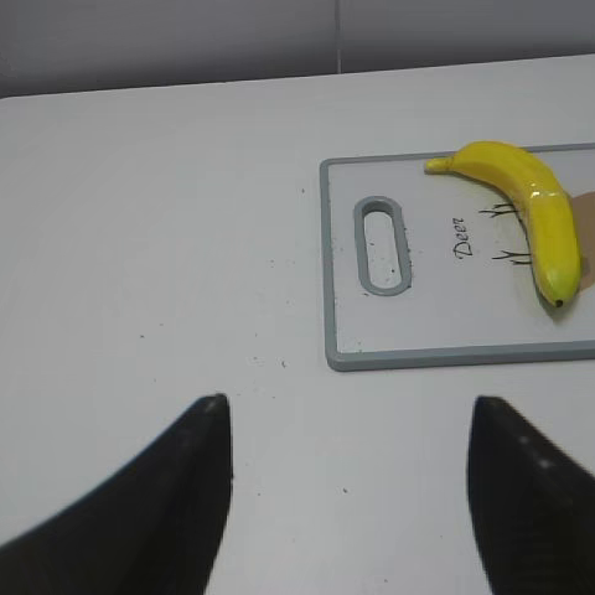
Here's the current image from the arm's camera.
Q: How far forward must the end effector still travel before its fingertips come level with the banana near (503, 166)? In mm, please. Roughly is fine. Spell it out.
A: Three hundred ninety-three millimetres.
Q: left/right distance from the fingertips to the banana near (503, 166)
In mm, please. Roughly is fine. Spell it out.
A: One hundred twenty-nine millimetres right.
